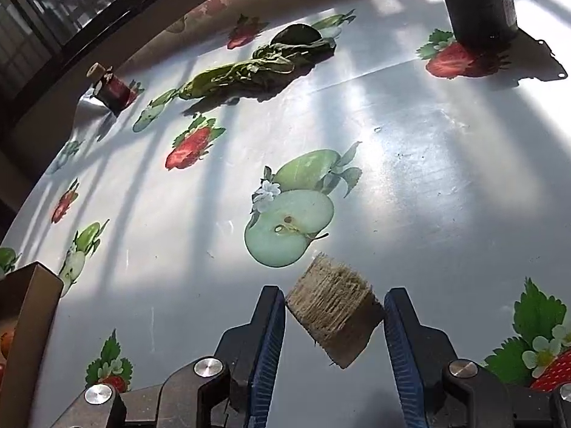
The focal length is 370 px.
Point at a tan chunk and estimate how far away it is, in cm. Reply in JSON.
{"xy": [334, 318], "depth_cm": 10.9}
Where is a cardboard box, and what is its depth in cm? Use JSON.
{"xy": [33, 297], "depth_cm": 25.8}
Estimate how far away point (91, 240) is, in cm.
32.4
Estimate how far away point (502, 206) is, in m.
0.170
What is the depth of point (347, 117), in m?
0.268
